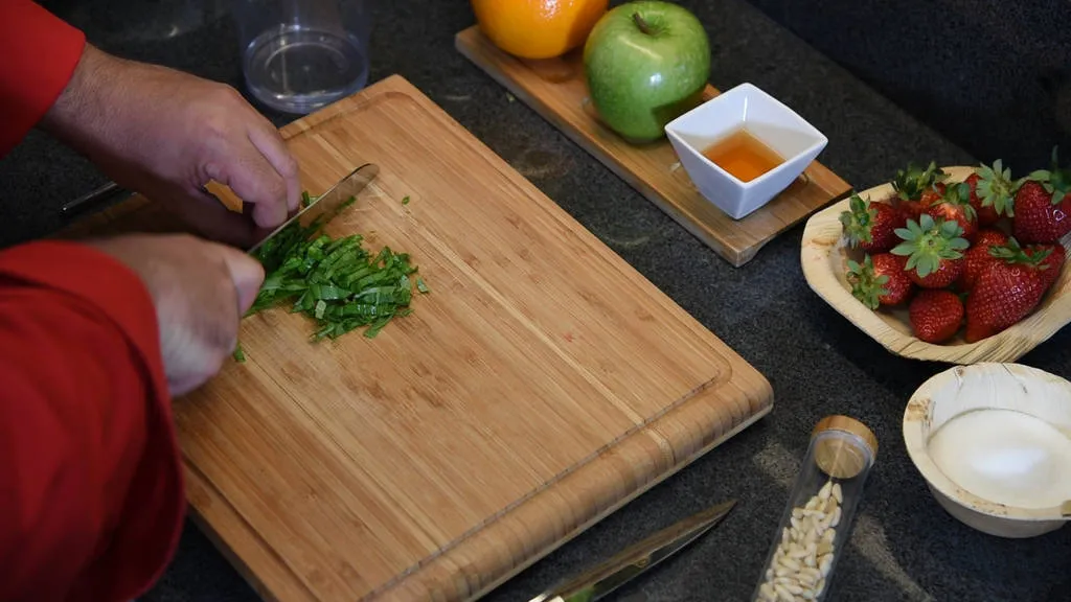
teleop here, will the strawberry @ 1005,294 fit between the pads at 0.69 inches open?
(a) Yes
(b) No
b

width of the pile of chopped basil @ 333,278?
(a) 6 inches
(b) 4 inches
b

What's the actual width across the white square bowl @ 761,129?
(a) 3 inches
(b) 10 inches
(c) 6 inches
a

